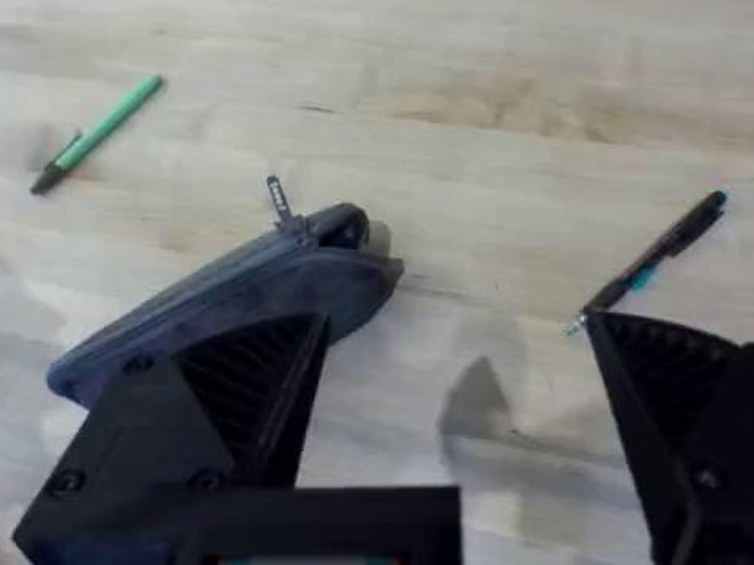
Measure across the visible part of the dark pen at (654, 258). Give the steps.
Physical size ≈ 14.3 cm
Endpoints: (568, 335), (726, 196)
Size in pixels = √((726 - 568)² + (335 - 196)²) = 210 px
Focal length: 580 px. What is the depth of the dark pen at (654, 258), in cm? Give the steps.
Distance = focal length · physical size / size in pixels = 580 · 14.3 / 210 = 39.5 cm
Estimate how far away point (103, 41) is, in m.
0.521
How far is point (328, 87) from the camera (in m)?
0.473
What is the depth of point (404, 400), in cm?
40.5
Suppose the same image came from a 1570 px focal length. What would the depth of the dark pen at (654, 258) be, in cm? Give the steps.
Distance = focal length · physical size / size in pixels = 1570 · 14.3 / 210 = 106.9 cm
